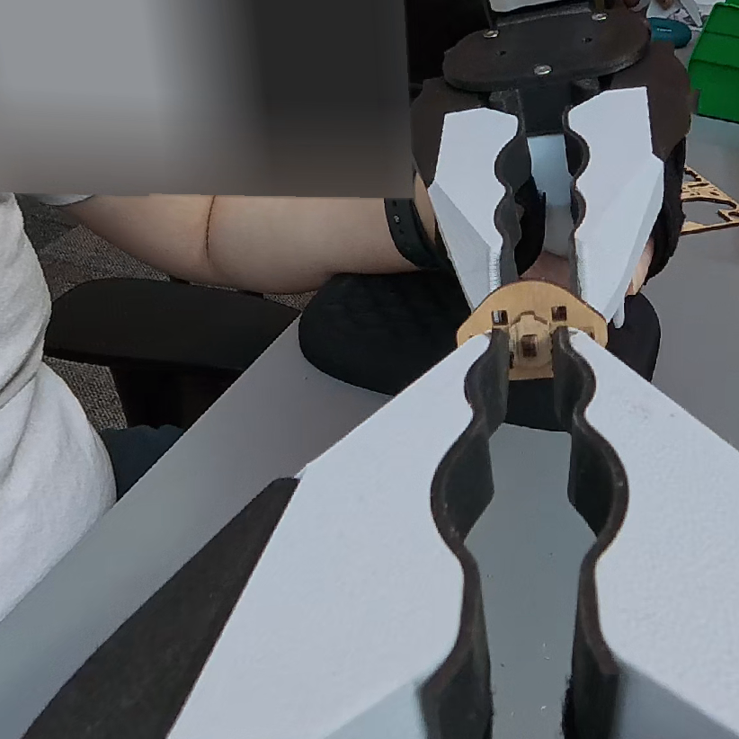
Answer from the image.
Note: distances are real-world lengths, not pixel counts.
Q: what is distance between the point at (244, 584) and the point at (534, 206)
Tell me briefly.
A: Roughly 20 cm in a straight line.
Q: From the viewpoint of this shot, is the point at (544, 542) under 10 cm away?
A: Nope
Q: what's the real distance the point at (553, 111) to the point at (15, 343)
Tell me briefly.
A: Best guess: 28 cm.
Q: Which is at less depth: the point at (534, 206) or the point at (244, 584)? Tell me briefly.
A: The point at (244, 584).
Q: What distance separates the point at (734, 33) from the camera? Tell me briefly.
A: It's 60 cm away.
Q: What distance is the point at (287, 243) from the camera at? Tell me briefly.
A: Looks like 44 cm.
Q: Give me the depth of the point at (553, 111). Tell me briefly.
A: Somewhere near 24 cm.
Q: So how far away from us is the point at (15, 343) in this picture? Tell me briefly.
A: The depth is 40 cm.
